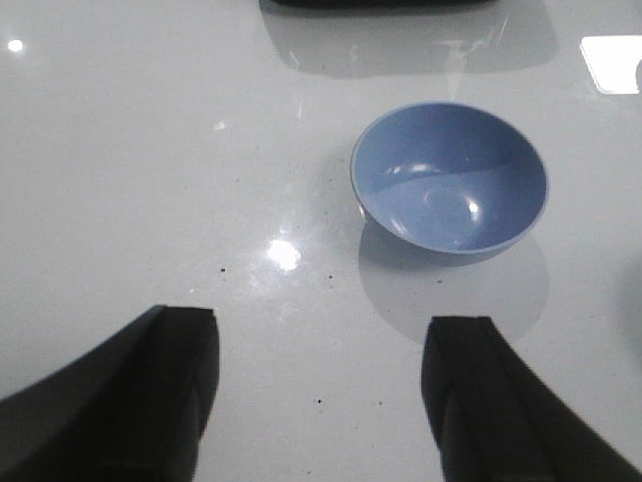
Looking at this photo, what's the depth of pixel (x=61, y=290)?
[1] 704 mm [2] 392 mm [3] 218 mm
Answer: [2] 392 mm
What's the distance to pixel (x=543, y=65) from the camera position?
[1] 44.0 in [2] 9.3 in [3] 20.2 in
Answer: [3] 20.2 in
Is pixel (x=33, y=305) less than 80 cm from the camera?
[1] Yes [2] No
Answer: [1] Yes
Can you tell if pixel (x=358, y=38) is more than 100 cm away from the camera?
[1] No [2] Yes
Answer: [1] No
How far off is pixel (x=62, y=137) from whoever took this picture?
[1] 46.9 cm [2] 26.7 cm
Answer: [1] 46.9 cm
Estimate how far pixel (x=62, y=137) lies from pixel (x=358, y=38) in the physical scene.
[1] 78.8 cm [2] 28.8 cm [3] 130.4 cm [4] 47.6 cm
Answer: [2] 28.8 cm
